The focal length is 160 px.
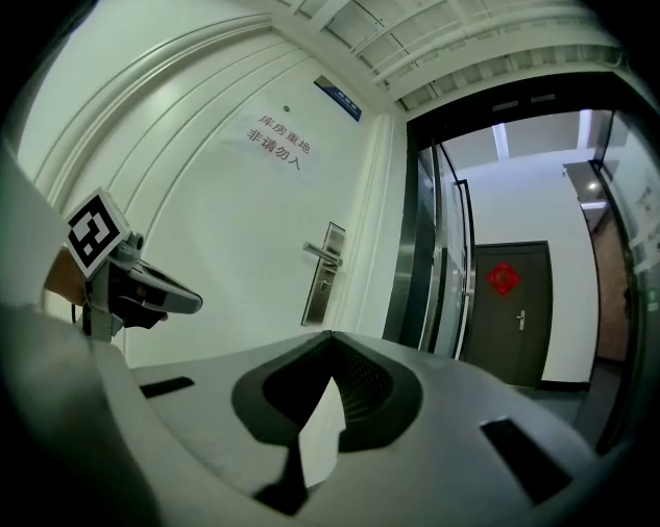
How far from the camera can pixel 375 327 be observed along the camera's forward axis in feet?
1.847

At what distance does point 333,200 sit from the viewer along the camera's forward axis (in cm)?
50.7

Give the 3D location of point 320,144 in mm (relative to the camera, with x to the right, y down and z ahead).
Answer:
(-34, -418, 471)

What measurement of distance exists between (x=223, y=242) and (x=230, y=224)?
1.75 inches

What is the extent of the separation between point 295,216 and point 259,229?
0.112 m

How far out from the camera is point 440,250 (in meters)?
0.584

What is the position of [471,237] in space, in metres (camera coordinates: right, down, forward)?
(1.151, -0.201, 1.011)

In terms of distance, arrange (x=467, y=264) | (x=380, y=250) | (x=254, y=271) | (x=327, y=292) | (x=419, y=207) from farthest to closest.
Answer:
(x=467, y=264) → (x=419, y=207) → (x=380, y=250) → (x=327, y=292) → (x=254, y=271)

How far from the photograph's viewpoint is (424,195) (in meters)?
0.752

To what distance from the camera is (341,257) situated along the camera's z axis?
0.508 meters

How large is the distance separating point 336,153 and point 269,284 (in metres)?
0.512

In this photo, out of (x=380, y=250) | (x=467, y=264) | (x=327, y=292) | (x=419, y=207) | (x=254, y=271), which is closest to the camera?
(x=254, y=271)

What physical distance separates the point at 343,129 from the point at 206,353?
0.877 meters

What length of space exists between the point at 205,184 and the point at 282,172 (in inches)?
7.96

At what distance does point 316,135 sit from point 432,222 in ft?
2.412

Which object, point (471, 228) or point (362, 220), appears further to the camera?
point (471, 228)

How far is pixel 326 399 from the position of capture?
447 millimetres

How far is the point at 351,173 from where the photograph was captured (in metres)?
0.561

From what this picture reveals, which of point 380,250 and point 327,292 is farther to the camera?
point 380,250

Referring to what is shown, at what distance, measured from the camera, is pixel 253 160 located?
0.344 metres

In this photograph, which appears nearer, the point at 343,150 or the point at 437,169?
the point at 343,150

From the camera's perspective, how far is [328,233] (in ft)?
1.602

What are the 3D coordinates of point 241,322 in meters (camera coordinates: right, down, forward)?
(-0.211, 0.141, 0.337)
